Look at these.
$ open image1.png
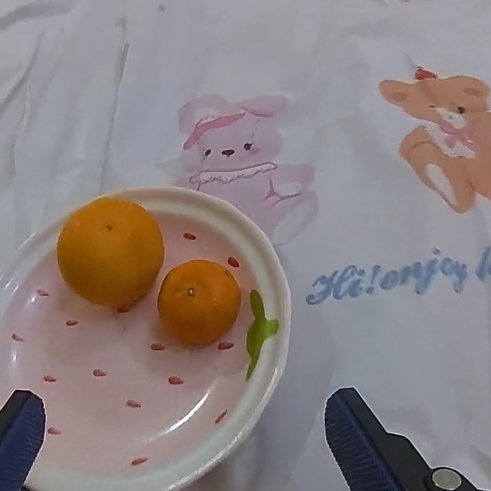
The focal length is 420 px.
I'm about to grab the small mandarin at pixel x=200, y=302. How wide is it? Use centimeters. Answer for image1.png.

4.4

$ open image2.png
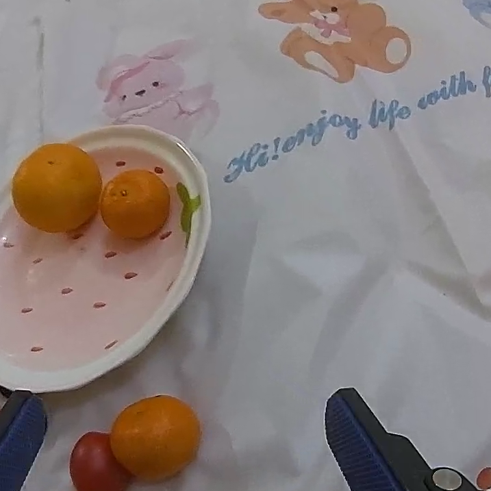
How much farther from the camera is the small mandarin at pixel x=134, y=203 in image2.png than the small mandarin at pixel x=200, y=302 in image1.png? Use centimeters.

3.5

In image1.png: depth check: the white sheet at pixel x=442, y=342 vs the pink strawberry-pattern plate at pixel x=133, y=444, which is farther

pink strawberry-pattern plate

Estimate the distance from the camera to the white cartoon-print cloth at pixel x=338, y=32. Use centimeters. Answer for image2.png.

26.8

